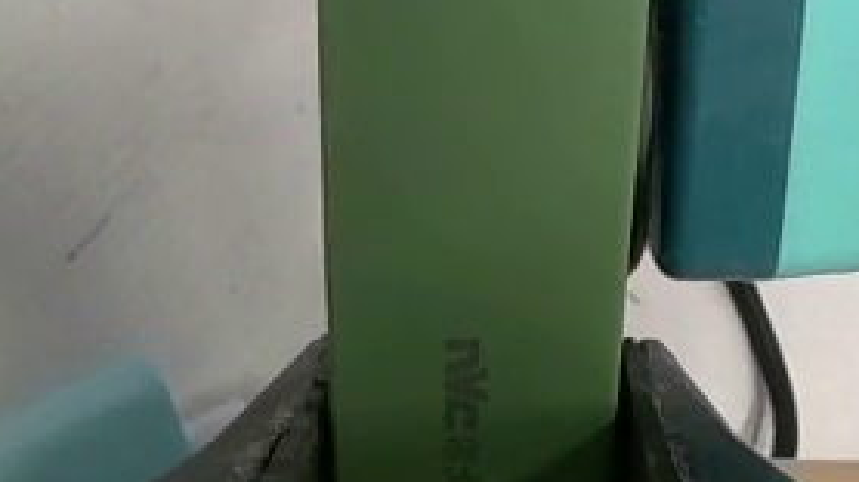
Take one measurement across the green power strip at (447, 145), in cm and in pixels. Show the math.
Real size ~ 2.7 cm
Edge pixels: (325, 145), (634, 145)
Size in pixels = 634 - 325 = 309 px
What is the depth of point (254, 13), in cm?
23.9
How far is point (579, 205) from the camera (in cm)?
11.0
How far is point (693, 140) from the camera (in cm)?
12.7
